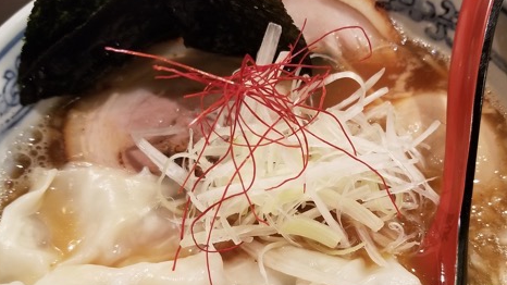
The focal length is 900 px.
- If you stretched a string from the toasted seaweed at 138,17 straight to the red chili thread at 232,120, how long would it be? Reply in plain English.
- approx 0.041 meters
- camera to the toasted seaweed at 138,17 distance pls
Reply in plain English.
- 0.263 meters.
- Tell me the distance between pixel 499,161 and the shredded white leek at 299,165. Reply in plain English.
- About 0.062 meters, straight-line.
- Now find how far pixel 393,62 is from pixel 329,199. Reply in plain English.
- My estimate is 0.068 meters.
- distance from camera to pixel 393,62? Reply in plain English.
- 0.291 meters.
- Give me the range from the camera to the shredded white leek. Reply in plain English.
- Depth: 0.250 meters.
- Checking: how far is pixel 499,161 from my camera right now? Reply in plain English.
- I'd estimate 0.267 meters.
- Could you estimate how far the red chili thread is from the camera? Reply in plain English.
- Estimated at 0.260 meters.
